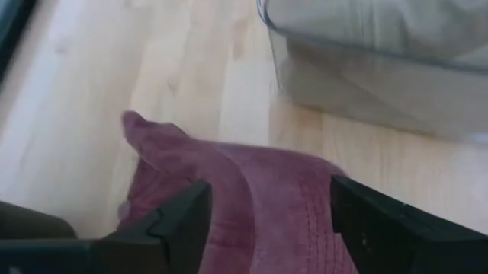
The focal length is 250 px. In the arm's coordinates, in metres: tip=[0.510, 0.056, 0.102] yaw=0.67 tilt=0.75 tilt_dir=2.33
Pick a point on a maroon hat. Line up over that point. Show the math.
Maroon hat: pixel (280, 181)
Going straight down, the gripper lands at: (269, 209)
Error right in the picture ≈ 0.009 m
Error up in the picture ≈ 0.016 m
Picture right, in the arm's axes = (cos(yaw), sin(yaw)) = (cos(0.67), sin(0.67)) = (0.784, 0.621)
Picture up, in the arm's axes = (-sin(yaw), cos(yaw)) = (-0.621, 0.784)
Move = error right × picture right + error up × picture up = 0.009 × (0.784, 0.621) + 0.016 × (-0.621, 0.784) = (-0.003, 0.018) m
Goal = tip + move = (0.510, 0.056) + (-0.003, 0.018) = (0.507, 0.074) m
Length of the move = √((-0.003)² + 0.018²) = 0.018 m
Lined up already (within 0.02 m)? 0.018 < 0.02, so yes
